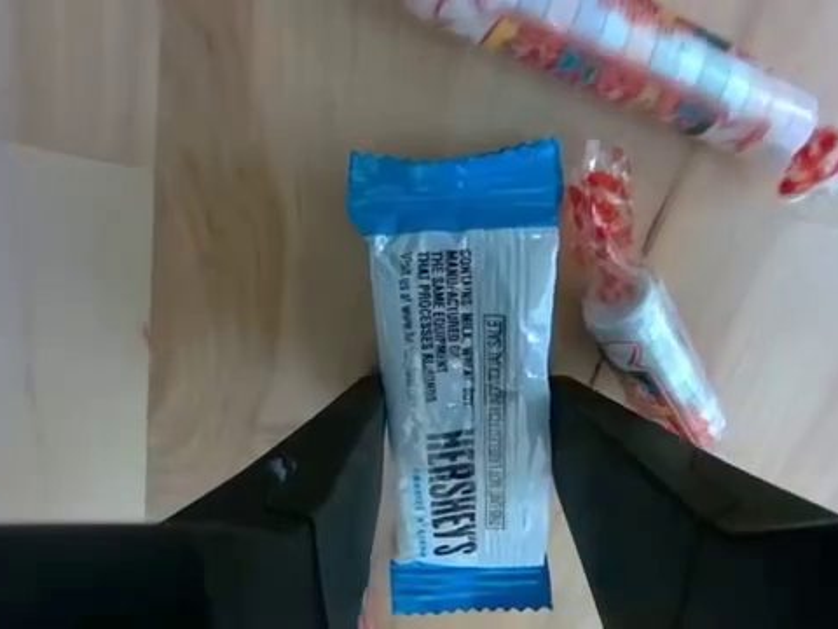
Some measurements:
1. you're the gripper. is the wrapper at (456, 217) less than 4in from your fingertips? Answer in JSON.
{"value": true}
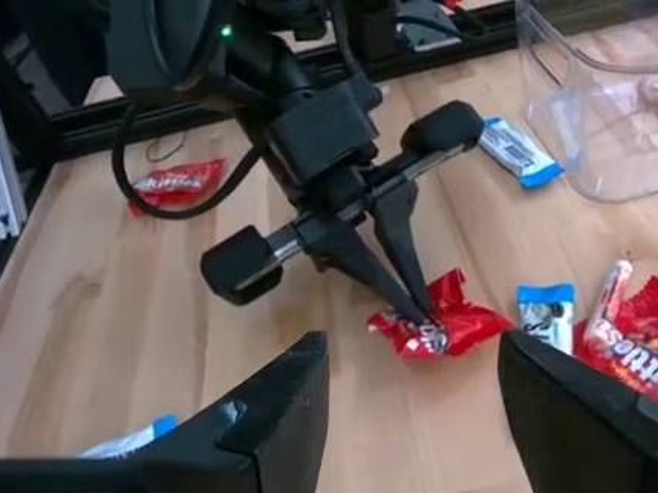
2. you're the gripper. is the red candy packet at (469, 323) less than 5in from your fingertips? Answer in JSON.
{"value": false}
